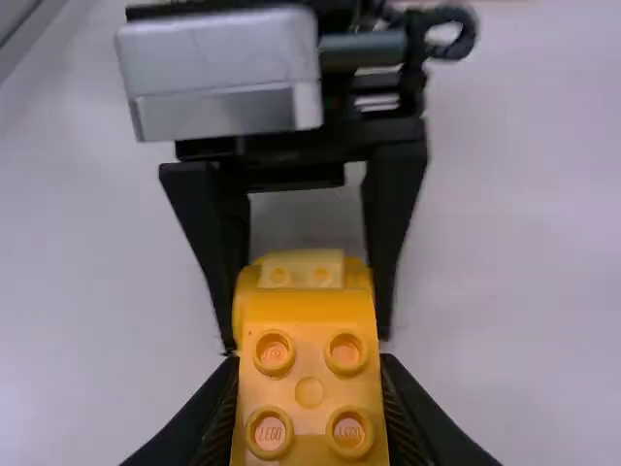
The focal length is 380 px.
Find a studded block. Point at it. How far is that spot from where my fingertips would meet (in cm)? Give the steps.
Where the fingertips would meet: at (314, 377), depth ≈ 9.5 cm
Studded block: at (309, 369), depth ≈ 8.5 cm
Forward = object depth − fingertip depth = 8.5 − 9.5 = -1.0 cm
Right of the fingertips ≈ -0.1 cm
Down from the fingertips ≈ -0.6 cm
Total distance = √(forward² + right² + down²) = √((-1.0)² + (-0.1)² + (-0.6)²) = 1.2 cm
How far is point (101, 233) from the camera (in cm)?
21.5
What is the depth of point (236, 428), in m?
0.08
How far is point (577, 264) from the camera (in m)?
0.19
